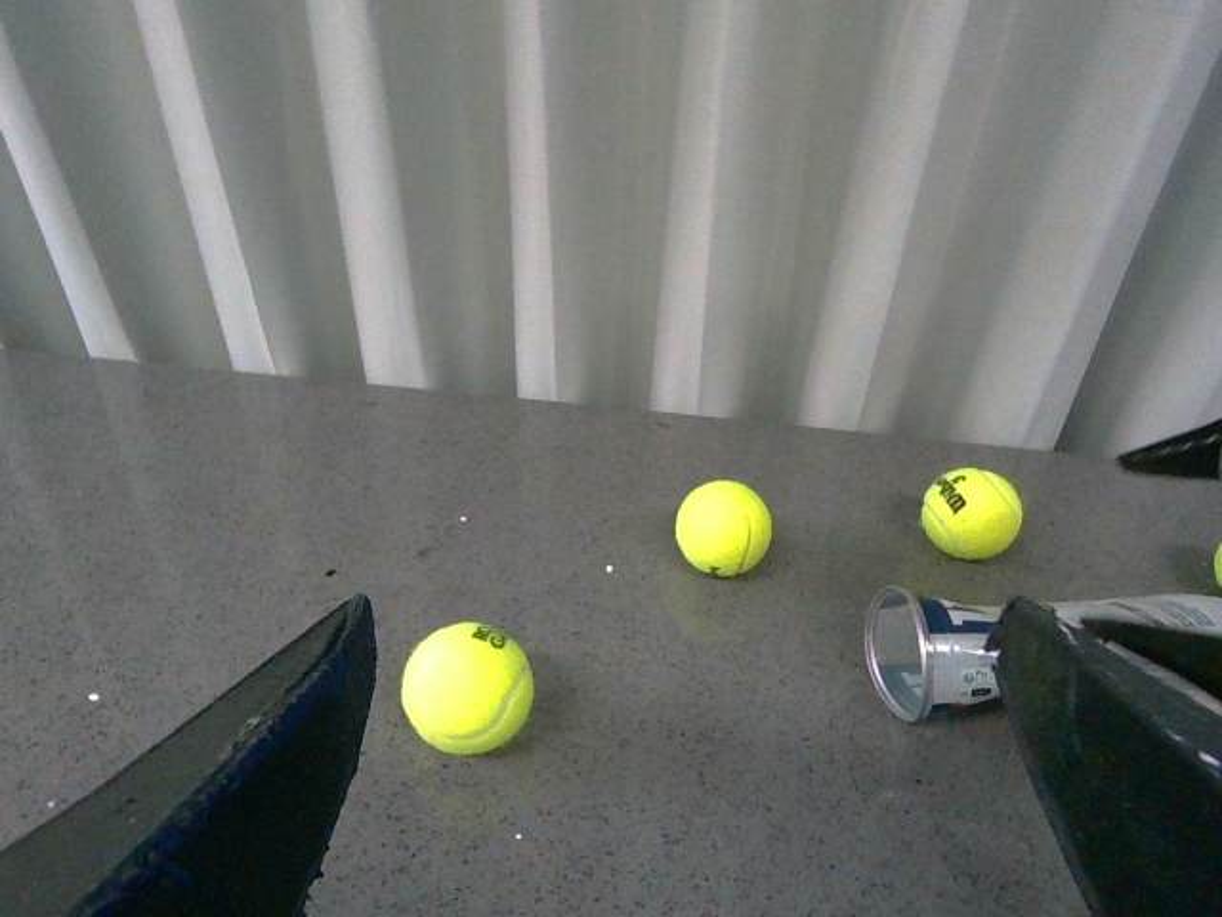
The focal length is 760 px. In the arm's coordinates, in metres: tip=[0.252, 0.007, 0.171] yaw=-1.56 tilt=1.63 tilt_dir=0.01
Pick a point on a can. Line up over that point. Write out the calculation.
Can: at (930, 663)
Going straight down, the gripper lands: below the picture
Gap right in the picture: about 0.173 m
Gap up in the picture: about 0.242 m
Picture right, in the arm's axes = (cos(yaw), sin(yaw)) = (cos(-1.56), sin(-1.56)) = (0.011, -1.000)
Picture up, in the arm's axes = (-sin(yaw), cos(yaw)) = (1.000, 0.011)
Move = gap right * picture right + gap up * picture up = 0.173 * (0.011, -1.000) + 0.242 * (1.000, 0.011) = (0.244, -0.170) m
New position = tip + move = (0.252, 0.007) + (0.244, -0.170) = (0.496, -0.163) m
Distance to move = sqrt(0.244^2 + (-0.170)^2) = 0.297 m
Lined up to begin with (within 0.02 m)? 0.297 >= 0.02, so no
